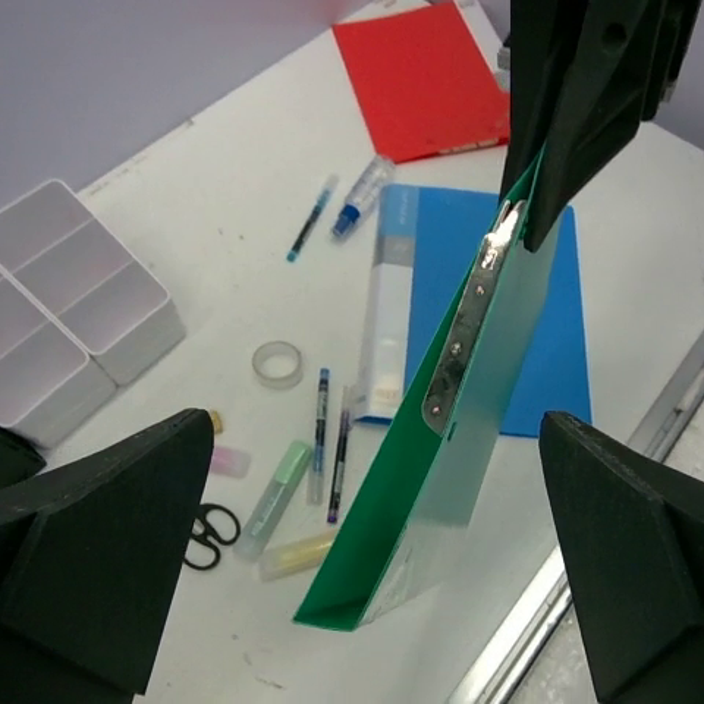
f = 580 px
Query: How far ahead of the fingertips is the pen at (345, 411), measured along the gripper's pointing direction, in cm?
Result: About 25 cm
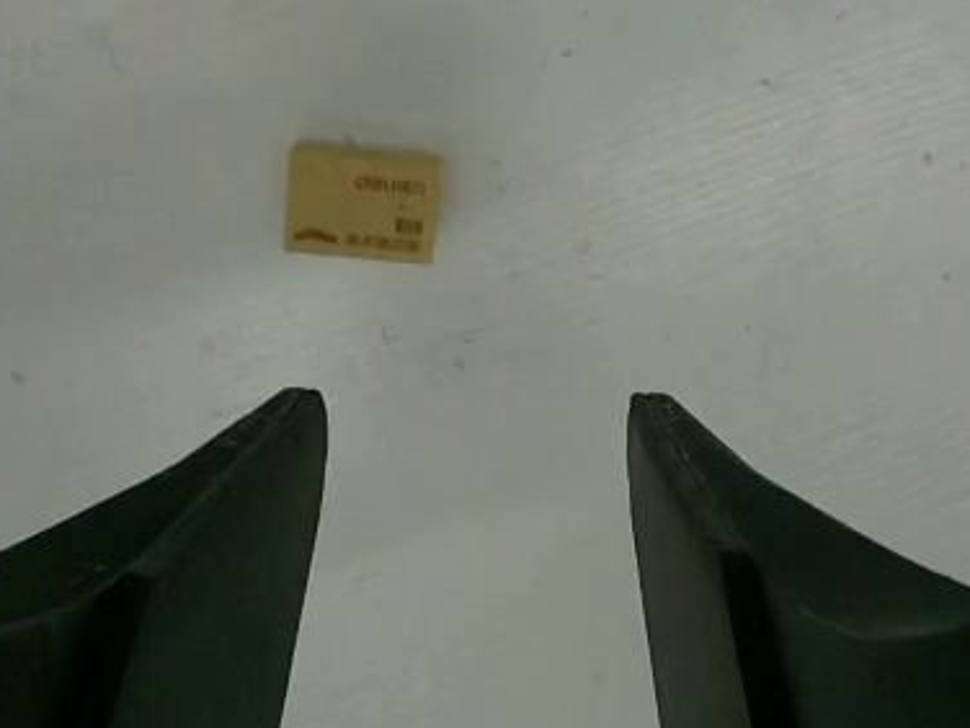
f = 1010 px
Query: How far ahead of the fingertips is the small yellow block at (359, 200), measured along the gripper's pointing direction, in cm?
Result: About 7 cm
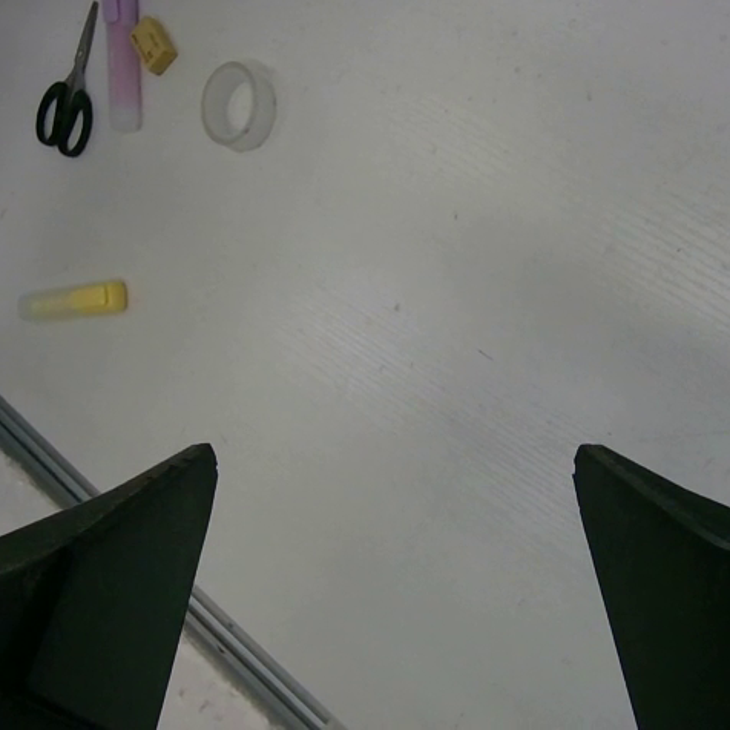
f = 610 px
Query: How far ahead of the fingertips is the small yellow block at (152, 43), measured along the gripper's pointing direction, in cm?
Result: About 37 cm
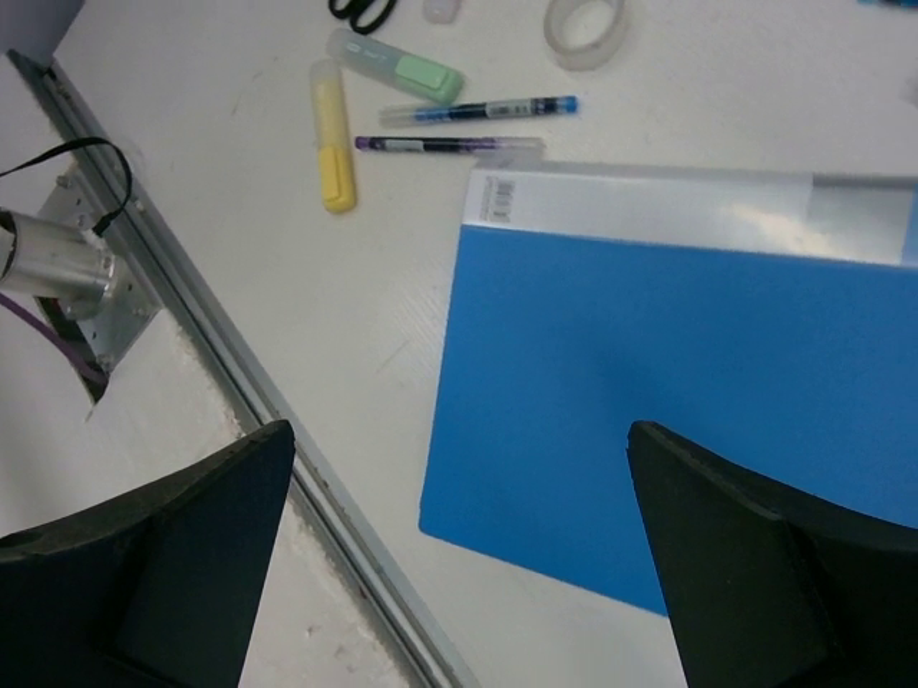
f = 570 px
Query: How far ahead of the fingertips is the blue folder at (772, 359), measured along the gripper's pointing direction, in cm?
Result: About 10 cm
